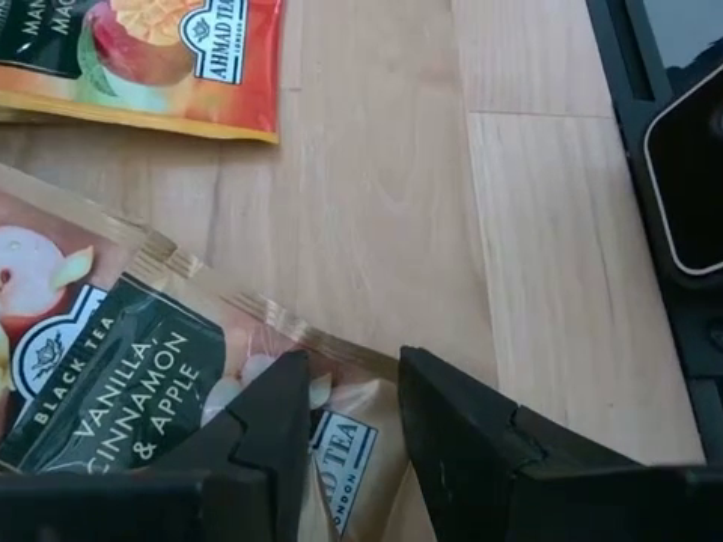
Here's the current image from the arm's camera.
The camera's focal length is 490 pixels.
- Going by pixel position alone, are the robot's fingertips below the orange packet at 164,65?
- yes
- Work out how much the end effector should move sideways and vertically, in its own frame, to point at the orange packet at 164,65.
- 48 millimeters to the left / 64 millimeters up
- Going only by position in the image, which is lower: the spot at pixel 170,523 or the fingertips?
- the spot at pixel 170,523
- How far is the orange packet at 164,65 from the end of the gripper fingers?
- 91 millimeters
